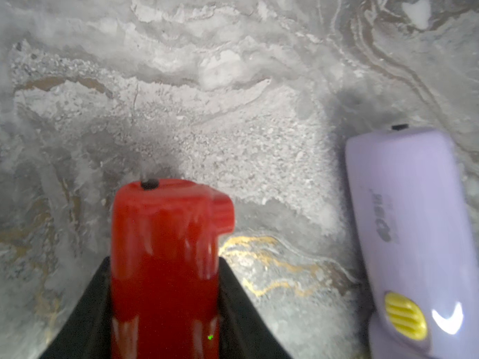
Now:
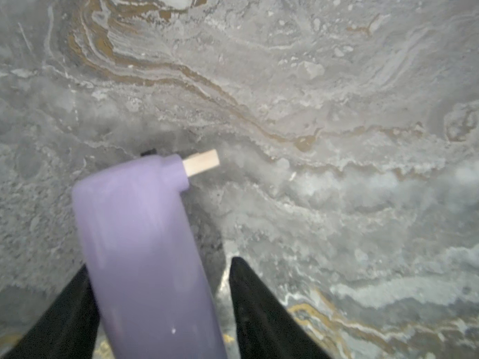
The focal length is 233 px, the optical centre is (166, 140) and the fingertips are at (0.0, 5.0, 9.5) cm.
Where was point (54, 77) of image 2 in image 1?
[333, 49]
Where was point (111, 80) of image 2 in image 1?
[367, 65]
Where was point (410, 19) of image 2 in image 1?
out of view
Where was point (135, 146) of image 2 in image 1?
[373, 120]
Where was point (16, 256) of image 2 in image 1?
[283, 176]
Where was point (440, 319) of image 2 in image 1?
out of view
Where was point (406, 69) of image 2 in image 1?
out of view
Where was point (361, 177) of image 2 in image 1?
out of view
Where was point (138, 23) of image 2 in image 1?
[392, 29]
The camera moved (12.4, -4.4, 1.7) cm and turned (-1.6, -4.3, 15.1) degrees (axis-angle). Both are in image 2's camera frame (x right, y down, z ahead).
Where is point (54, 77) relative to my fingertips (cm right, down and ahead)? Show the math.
In image 1: (333, 49)
Lens distortion: small
With the camera's turn undone = (333, 49) rotated by (1.6, 4.3, -15.1) degrees = (330, -10)
Disparity in x = 330 - 54 = 276 px
Pixels from centre = 330 - 166 = 164 px
Depth = (focal length × move right - pixels from centre × move ahead) / disparity = (233 × 12.4 - 164 × 1.7) / 276 = (2889.2 - 278.8) / 276 = 2610.4 / 276 = 9.5 cm
Right of the camera ≈ -4.5 cm
Down from the camera ≈ -2.4 cm
Offset = (right, down, depth) - fingertips = (-4.5, -2.4, 9.5) - (0.0, 5.0, 9.5) = (-4.5, -7.4, 0.0) cm
Between the fingers? no
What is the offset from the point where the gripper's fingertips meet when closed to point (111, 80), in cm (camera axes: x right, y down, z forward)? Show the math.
In image 1: (367, 65)
Lens distortion: small
With the camera's turn undone = (367, 65) rotated by (1.6, 4.3, -15.1) degrees = (372, -4)
Disparity in x = 372 - 111 = 261 px
Pixels from centre = 372 - 166 = 206 px
Depth = (focal length × move right - pixels from centre × move ahead) / disparity = (233 × 12.4 - 206 × 1.7) / 261 = (2889.2 - 350.2) / 261 = 2539 / 261 = 9.7 cm
Right of the camera ≈ -2.3 cm
Down from the camera ≈ -2.3 cm
Offset = (right, down, depth) - fingertips = (-2.3, -2.3, 9.7) - (0.0, 5.0, 9.5) = (-2.3, -7.3, 0.2) cm
Between the fingers? no
